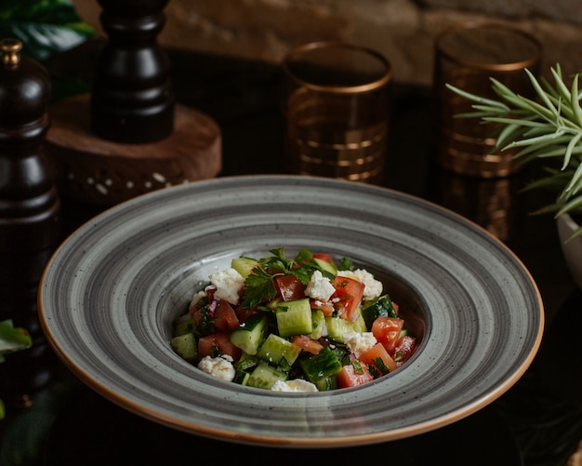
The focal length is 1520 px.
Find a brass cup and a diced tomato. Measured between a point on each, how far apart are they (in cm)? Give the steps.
Brass cup: pixel (474, 77), depth ≈ 98.3 cm
Diced tomato: pixel (348, 297), depth ≈ 79.9 cm
Gap in the image plane ≈ 16.1 cm
Depth gap = 98.3 − 79.9 = 18.4 cm
Straight-line distance = √(gap in the image plane² + depth gap²) = √(16.1² + 18.4²) = 24.4 cm
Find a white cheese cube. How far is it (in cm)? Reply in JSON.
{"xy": [366, 281], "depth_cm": 82.3}
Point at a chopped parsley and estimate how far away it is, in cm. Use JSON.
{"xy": [274, 269], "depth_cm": 79.5}
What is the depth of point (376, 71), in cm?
100.0
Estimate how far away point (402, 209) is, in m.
0.87
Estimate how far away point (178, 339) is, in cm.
79.1
